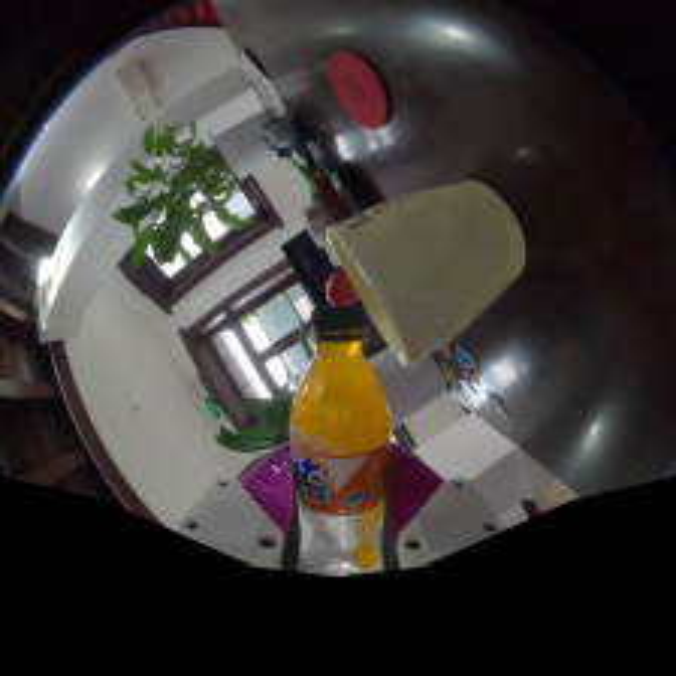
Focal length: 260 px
Give the depth of the white wall located at (x=128, y=378) relative to the camera. Measure in cm. Roughly is fine. Number only.
=> 235
dist the white wall located at (x=128, y=378) to the surface at (x=194, y=330) in cm? Roughly is fine. Number only.
=> 141
Distance of the surface at (x=158, y=351) from the lens in cm? Roughly is fine. Number only.
=> 328
Estimate the distance from the camera to the leafy green plant located at (x=173, y=194). Measure in cm. Roughly is fine. Number only.
=> 56
